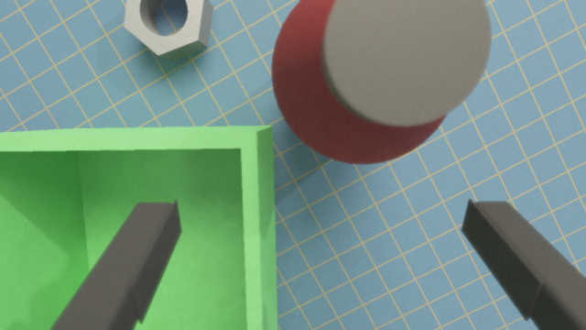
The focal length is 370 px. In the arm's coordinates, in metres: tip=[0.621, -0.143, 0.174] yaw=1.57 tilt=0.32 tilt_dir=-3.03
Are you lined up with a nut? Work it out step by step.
Nut: at (177, 43)
Going straight down, the gripper lands at: (311, 162)
Offset right in the image ≈ -0.069 m
Offset up in the image ≈ 0.064 m
Image right, in the arm's axes = (cos(yaw), sin(yaw)) = (cos(1.57), sin(1.57)) = (0.001, 1.000)
Image up, in the arm's axes = (-sin(yaw), cos(yaw)) = (-1.000, 0.001)
Move = offset right × image right + offset up × image up = -0.069 × (0.001, 1.000) + 0.064 × (-1.000, 0.001) = (-0.064, -0.069) m
New position = tip + move = (0.621, -0.143) + (-0.064, -0.069) = (0.557, -0.212) m
Distance to move = √((-0.064)² + (-0.069)²) = 0.094 m
Lined up (within 0.02 m)? 0.094 ≥ 0.02, so no
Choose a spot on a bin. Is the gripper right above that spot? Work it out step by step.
Bin: at (101, 192)
Going straight down, the gripper lands at: (311, 162)
Offset right in the image ≈ -0.124 m
Offset up in the image ≈ -0.017 m
Image right, in the arm's axes = (cos(yaw), sin(yaw)) = (cos(1.57), sin(1.57)) = (0.001, 1.000)
Image up, in the arm's axes = (-sin(yaw), cos(yaw)) = (-1.000, 0.001)
Move = offset right × image right + offset up × image up = -0.124 × (0.001, 1.000) + (-0.017) × (-1.000, 0.001) = (0.017, -0.124) m
New position = tip + move = (0.621, -0.143) + (0.017, -0.124) = (0.638, -0.267) m
Distance to move = √(0.017² + (-0.124)²) = 0.125 m
Lined up (within 0.02 m)? 0.125 ≥ 0.02, so no
